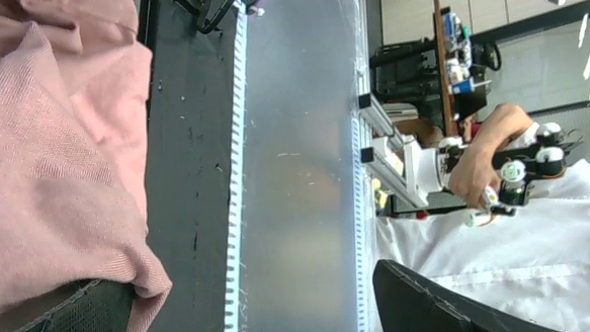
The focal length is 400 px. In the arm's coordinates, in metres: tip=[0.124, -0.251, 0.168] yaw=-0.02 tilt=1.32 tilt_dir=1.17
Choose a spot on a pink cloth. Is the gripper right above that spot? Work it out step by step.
Pink cloth: pixel (47, 64)
Going straight down, the gripper lands at: (41, 284)
Gap right in the image ≈ -0.059 m
Gap up in the image ≈ 0.074 m
Image right, in the arm's axes = (cos(yaw), sin(yaw)) = (cos(-0.02), sin(-0.02)) = (1.000, -0.020)
Image up, in the arm's axes = (-sin(yaw), cos(yaw)) = (0.020, 1.000)
Move = gap right × image right + gap up × image up = -0.059 × (1.000, -0.020) + 0.074 × (0.020, 1.000) = (-0.058, 0.075) m
Target = tip + move = (0.124, -0.251) + (-0.058, 0.075) = (0.066, -0.176) m
Distance to move = √((-0.058)² + 0.075²) = 0.095 m
Lined up (within 0.02 m)? 0.095 ≥ 0.02, so no
